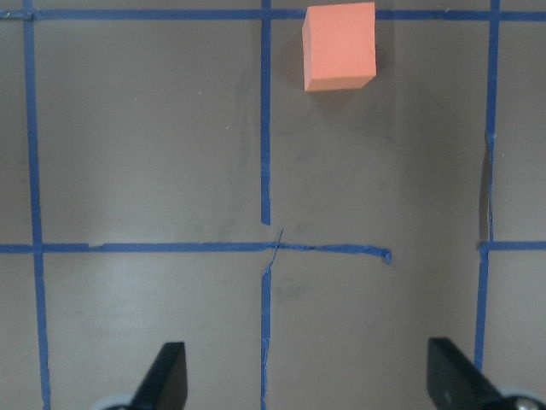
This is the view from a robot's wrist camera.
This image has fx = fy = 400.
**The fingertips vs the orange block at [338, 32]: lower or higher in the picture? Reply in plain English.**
The fingertips are lower in the picture.

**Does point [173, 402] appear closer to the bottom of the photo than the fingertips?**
Yes.

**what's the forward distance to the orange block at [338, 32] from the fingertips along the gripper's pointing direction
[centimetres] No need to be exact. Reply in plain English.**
To be level with the orange block at [338, 32], the gripper must still advance 21 cm.

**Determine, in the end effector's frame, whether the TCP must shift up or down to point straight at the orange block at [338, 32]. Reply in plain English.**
For pointing at the orange block at [338, 32], the required vertical shift in gripper coordinates is up.

